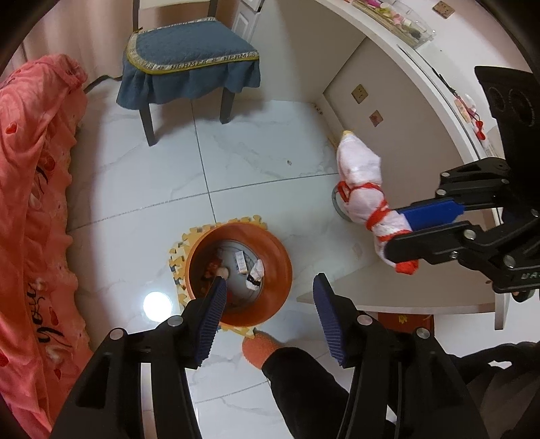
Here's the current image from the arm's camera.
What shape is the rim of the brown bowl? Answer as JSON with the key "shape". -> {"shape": "round"}
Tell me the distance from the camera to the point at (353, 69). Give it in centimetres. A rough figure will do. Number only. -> 77
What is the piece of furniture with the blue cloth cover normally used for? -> It is normally used for sitting on.
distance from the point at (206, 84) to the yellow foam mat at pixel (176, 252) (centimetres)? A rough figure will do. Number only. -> 60
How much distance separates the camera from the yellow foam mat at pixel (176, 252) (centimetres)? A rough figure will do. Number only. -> 67
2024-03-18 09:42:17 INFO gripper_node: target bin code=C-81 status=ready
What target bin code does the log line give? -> C-81
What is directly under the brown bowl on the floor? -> A yellow patterned mat
